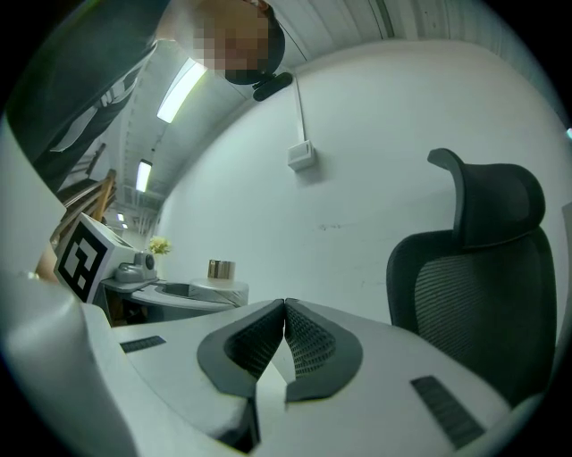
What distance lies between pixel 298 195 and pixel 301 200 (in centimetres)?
2.5

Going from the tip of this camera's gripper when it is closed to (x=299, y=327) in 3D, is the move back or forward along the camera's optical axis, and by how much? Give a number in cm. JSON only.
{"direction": "back", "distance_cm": 2.5}

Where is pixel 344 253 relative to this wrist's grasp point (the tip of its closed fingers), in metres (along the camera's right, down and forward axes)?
(0.149, 0.010, 0.212)

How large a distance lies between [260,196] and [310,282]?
377 mm

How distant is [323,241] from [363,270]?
12.5 cm

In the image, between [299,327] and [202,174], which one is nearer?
[299,327]

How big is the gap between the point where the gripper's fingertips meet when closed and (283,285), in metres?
0.309

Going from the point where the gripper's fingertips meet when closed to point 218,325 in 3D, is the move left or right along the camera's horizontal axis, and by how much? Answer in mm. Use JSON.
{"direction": "left", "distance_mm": 32}

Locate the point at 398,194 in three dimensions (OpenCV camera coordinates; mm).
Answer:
(270, -82, 270)

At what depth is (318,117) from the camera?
457 millimetres

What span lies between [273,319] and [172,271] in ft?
4.802

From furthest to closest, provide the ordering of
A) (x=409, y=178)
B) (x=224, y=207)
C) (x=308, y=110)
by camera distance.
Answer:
(x=224, y=207), (x=308, y=110), (x=409, y=178)

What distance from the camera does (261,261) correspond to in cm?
46.3

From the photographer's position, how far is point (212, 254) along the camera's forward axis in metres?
0.658

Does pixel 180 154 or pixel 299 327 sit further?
pixel 180 154

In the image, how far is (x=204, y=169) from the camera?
104.2 cm

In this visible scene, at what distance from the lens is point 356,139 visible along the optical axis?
1.168 ft

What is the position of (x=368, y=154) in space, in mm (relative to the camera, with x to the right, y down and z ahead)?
(234, -211, 328)

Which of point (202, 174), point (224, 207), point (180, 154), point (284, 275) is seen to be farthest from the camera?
point (180, 154)

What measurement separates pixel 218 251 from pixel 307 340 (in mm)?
667

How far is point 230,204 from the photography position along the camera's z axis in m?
0.657

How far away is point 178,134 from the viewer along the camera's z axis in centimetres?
125.8

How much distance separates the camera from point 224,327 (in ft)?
0.201

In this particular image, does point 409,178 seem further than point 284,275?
No

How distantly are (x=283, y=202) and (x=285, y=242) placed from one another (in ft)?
0.462

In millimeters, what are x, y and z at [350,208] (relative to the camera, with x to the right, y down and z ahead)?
(166, -51, 334)

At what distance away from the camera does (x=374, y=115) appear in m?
0.329
